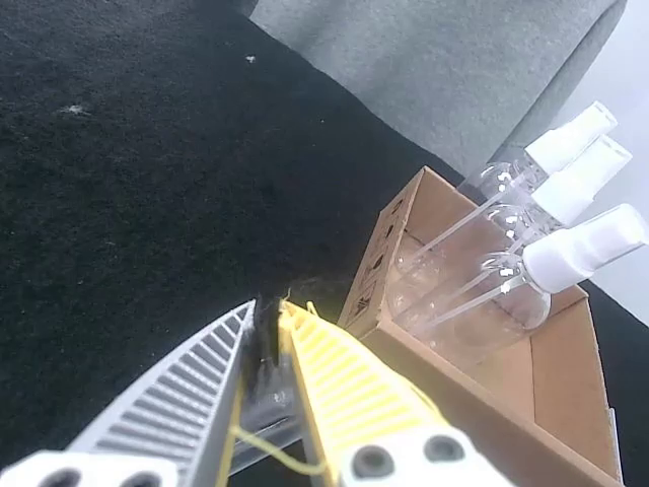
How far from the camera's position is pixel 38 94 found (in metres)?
0.24

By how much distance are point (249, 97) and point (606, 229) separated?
247 mm

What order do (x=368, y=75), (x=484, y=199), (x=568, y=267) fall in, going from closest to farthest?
(x=568, y=267) → (x=484, y=199) → (x=368, y=75)

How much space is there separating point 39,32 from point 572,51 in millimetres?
440

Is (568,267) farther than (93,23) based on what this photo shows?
No

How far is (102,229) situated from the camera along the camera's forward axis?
0.22 meters

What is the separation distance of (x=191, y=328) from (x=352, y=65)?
12.29 inches

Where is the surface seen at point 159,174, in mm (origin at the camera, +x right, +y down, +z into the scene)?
(-85, -36, 257)

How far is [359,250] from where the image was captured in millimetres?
309

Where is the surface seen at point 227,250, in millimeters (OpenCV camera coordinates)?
(-46, 6, 252)

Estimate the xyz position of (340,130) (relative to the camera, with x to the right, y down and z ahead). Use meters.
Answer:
(0.023, -0.090, 0.384)

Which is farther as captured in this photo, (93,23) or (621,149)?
(93,23)

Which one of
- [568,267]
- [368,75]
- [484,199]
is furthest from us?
[368,75]

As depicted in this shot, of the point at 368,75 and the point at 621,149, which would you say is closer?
the point at 621,149

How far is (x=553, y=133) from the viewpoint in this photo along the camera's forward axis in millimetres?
261

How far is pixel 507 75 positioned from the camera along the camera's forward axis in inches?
16.91

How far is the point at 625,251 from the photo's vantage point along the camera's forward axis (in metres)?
0.20

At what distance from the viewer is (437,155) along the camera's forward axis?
450 mm

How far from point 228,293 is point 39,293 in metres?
0.08

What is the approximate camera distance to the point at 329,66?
432 millimetres

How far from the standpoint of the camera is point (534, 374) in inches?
12.98

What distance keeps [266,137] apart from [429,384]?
0.646ft

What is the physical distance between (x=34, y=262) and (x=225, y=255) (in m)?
0.09
